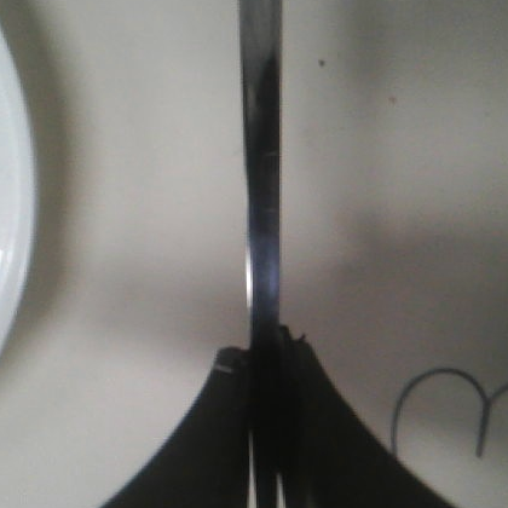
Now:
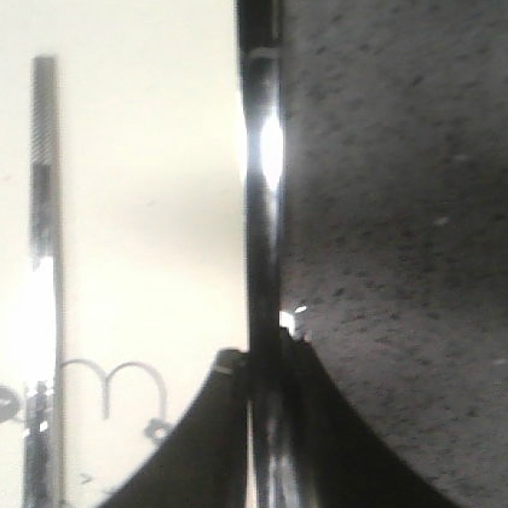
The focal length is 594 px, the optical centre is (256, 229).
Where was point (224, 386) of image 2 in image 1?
on the gripper
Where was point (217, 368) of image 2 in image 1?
on the gripper
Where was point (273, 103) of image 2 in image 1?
moved
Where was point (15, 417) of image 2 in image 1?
hidden
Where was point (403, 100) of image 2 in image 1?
out of view
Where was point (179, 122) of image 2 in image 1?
out of view
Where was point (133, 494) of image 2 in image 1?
on the gripper
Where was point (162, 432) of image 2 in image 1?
out of view
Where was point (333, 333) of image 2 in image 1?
out of view
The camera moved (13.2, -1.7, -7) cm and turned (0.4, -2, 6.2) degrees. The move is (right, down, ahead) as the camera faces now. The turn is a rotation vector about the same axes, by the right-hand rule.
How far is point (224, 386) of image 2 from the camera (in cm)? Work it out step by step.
In image 1: it moves with the camera, so can't triangulate
Depth by eye ≈ 9.6 cm
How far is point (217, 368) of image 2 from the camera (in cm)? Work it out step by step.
In image 1: it moves with the camera, so can't triangulate
Depth by eye ≈ 10.3 cm
